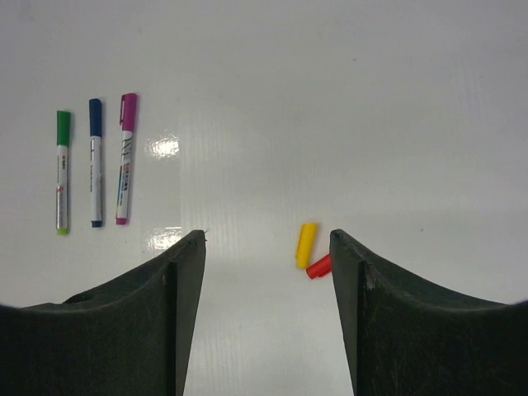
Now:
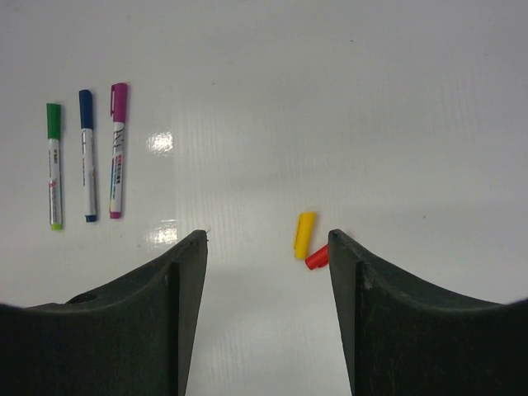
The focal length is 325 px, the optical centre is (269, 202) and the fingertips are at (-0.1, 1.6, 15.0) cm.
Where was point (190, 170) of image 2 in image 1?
[195, 178]
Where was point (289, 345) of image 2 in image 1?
[289, 352]
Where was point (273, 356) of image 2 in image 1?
[273, 363]
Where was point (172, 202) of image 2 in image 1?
[177, 209]
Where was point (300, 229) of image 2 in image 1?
[302, 239]
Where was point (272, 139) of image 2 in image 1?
[276, 149]
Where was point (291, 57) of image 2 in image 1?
[296, 70]
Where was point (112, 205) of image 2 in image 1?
[119, 212]
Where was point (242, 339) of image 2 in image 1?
[242, 345]
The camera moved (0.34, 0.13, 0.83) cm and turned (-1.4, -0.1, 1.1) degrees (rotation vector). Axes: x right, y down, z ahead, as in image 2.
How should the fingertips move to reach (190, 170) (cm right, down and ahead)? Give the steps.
In image 1: (195, 178)
Lens distortion: small
With the camera's turn undone = (195, 178) rotated by (1.4, 0.1, -1.1) degrees = (195, 171)
Parallax in x = 195 − 190 = 5 px, too small to triangulate
Depth by eye ≈ 31.6 cm
Right of the camera = (x − centre x) × depth ÷ focal length = (190 − 269) × 31.6 ÷ 325 = -7.7 cm
Down from the camera = (y − centre y) × depth ÷ focal length = (170 − 202) × 31.6 ÷ 325 = -3.1 cm
From the fingertips = (right, down, depth) − fingertips = (-7.7, -3.1, 31.6) − (-0.1, 1.6, 15.0) = (-7.6, -4.7, 16.6) cm
If I closed now, would that point be between the fingertips? no
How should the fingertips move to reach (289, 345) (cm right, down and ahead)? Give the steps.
In image 1: (289, 352)
Lens distortion: small
With the camera's turn undone = (289, 352) rotated by (1.4, 0.1, -1.1) degrees = (292, 342)
Parallax in x = 292 − 289 = 3 px, too small to triangulate
Depth by eye ≈ 28.7 cm
Right of the camera = (x − centre x) × depth ÷ focal length = (289 − 269) × 28.7 ÷ 325 = 1.8 cm
Down from the camera = (y − centre y) × depth ÷ focal length = (345 − 202) × 28.7 ÷ 325 = 12.6 cm
From the fingertips = (right, down, depth) − fingertips = (1.8, 12.6, 28.7) − (-0.1, 1.6, 15.0) = (1.9, 11.0, 13.7) cm
If I closed now, would that point be between the fingertips? no
